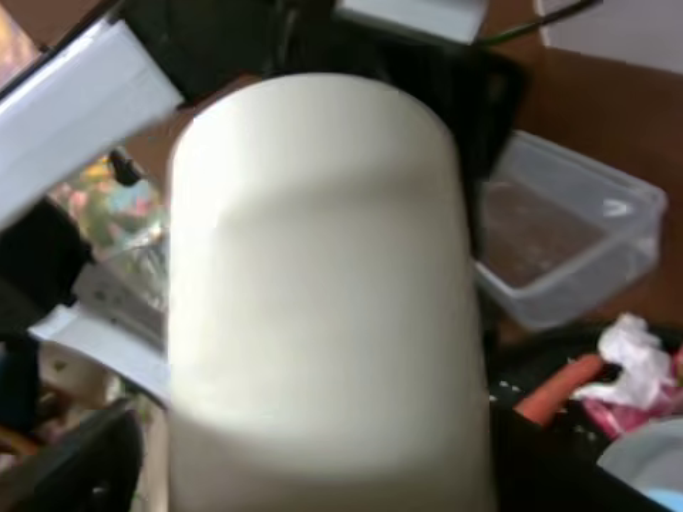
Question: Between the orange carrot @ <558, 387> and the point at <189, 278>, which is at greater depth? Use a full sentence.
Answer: Of the orange carrot @ <558, 387> and the point at <189, 278>, the camera is farther from the orange carrot @ <558, 387>.

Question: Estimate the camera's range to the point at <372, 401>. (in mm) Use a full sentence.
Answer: From the viewpoint of this photo, the point at <372, 401> is 76 mm away.

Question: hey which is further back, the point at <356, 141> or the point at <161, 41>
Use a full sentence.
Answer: Of the two, the point at <356, 141> and the point at <161, 41>, the farther is the point at <161, 41>.

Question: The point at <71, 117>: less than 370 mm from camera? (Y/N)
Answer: Y.

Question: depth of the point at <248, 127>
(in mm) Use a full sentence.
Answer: Relative to the camera, the point at <248, 127> sits at a depth of 91 mm.

